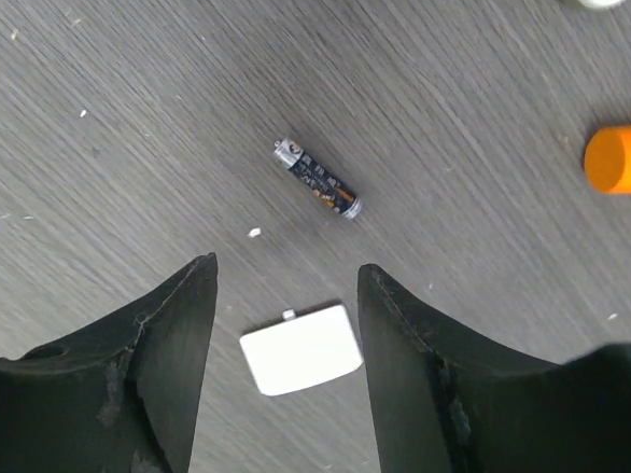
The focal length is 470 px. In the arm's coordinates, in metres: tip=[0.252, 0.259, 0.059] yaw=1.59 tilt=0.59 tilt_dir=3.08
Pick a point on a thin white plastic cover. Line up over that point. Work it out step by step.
Thin white plastic cover: at (303, 351)
Spot straight below the gripper: (280, 223)
Offset right in the image ≈ 0.009 m
Offset up in the image ≈ -0.060 m
Image right, in the arm's axes = (cos(yaw), sin(yaw)) = (cos(1.59), sin(1.59)) = (-0.019, 1.000)
Image up, in the arm's axes = (-sin(yaw), cos(yaw)) = (-1.000, -0.019)
Move = offset right * image right + offset up * image up = 0.009 * (-0.019, 1.000) + (-0.060) * (-1.000, -0.019) = (0.060, 0.010) m
Goal = tip + move = (0.252, 0.259) + (0.060, 0.010) = (0.312, 0.269) m
Length of the move = sqrt(0.060^2 + 0.010^2) = 0.061 m
Already lined up (within 0.02 m)? 0.061 >= 0.02, so no
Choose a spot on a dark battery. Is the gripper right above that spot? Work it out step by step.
Dark battery: at (327, 188)
Spot straight below the gripper: (280, 223)
Offset right in the image ≈ 0.017 m
Offset up in the image ≈ 0.017 m
Image right, in the arm's axes = (cos(yaw), sin(yaw)) = (cos(1.59), sin(1.59)) = (-0.019, 1.000)
Image up, in the arm's axes = (-sin(yaw), cos(yaw)) = (-1.000, -0.019)
Move = offset right * image right + offset up * image up = 0.017 * (-0.019, 1.000) + 0.017 * (-1.000, -0.019) = (-0.017, 0.017) m
Goal = tip + move = (0.252, 0.259) + (-0.017, 0.017) = (0.235, 0.276) m
Length of the move = sqrt((-0.017)^2 + 0.017^2) = 0.024 m
Lined up (within 0.02 m)? 0.024 >= 0.02, so no
